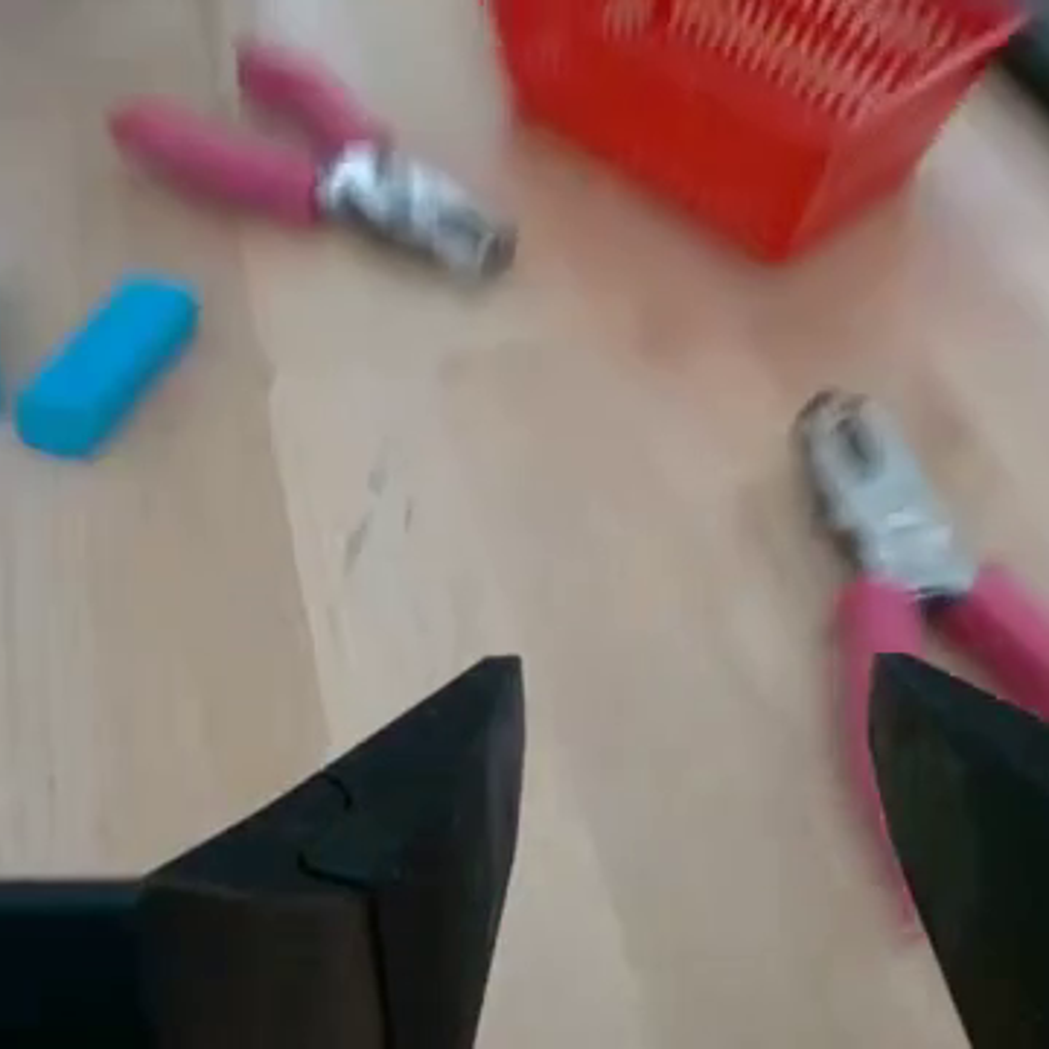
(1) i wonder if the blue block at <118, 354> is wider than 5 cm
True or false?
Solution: False
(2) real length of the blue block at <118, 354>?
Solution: around 6.1 cm
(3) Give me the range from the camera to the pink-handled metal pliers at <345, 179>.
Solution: It's roughly 28.9 cm from the lens.
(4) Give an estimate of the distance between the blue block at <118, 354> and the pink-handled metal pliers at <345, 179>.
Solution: Looks like 8.8 cm.
